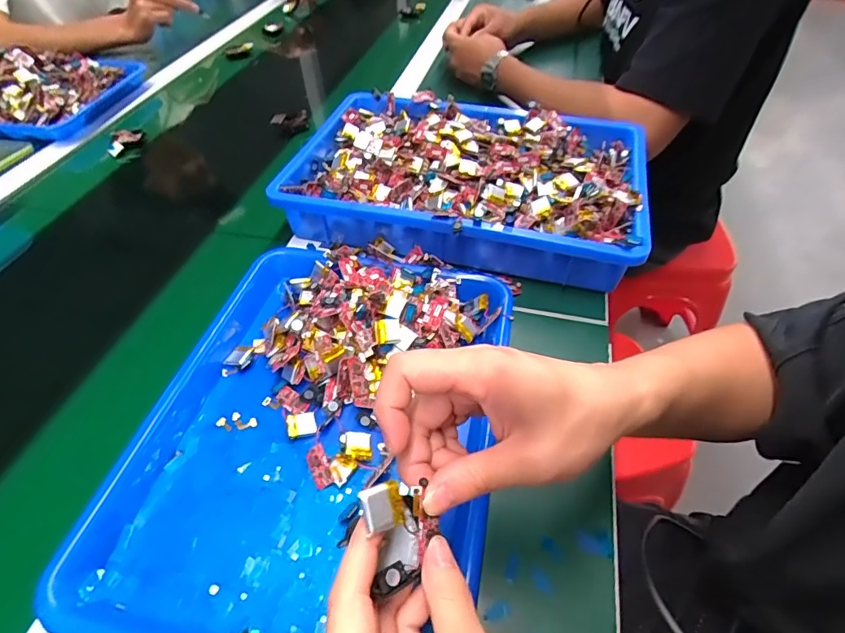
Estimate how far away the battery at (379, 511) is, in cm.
21.5
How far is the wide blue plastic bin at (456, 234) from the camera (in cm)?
54.4
